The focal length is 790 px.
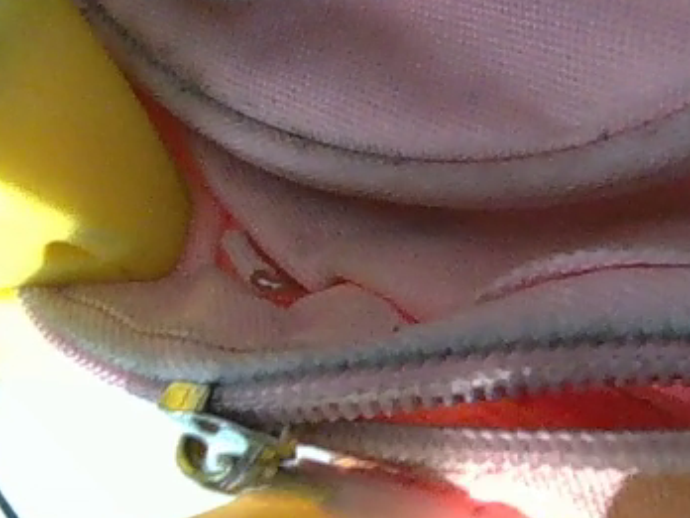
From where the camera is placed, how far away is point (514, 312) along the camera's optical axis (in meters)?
0.073

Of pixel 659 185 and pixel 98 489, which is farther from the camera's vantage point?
pixel 98 489

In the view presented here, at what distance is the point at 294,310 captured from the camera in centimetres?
9.7

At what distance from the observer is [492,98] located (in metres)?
0.085

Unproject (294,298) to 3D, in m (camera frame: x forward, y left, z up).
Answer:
(0.101, 0.006, -0.005)

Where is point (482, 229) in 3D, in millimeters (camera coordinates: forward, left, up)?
(93, -17, 4)

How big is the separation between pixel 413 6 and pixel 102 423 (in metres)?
0.145

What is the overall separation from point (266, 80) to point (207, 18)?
0.011 m

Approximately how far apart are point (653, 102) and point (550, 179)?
0.013m

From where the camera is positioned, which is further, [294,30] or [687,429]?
[294,30]

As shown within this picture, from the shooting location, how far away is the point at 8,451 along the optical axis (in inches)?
8.85

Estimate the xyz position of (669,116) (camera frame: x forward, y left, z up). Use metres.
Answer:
(0.073, -0.032, 0.014)

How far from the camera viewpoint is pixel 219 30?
0.322 ft

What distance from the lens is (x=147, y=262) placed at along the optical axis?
9.9 cm

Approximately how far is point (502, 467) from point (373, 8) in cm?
5.3

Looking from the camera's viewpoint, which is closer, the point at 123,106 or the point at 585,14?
the point at 585,14

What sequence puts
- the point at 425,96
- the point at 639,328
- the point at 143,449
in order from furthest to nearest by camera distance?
1. the point at 143,449
2. the point at 425,96
3. the point at 639,328

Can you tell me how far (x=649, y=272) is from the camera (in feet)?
0.228

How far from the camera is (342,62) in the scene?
0.304 ft

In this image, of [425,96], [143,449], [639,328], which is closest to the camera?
[639,328]

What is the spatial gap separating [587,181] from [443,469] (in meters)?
0.033

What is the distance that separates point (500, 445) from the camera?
77mm

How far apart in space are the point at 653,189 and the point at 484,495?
0.037 m
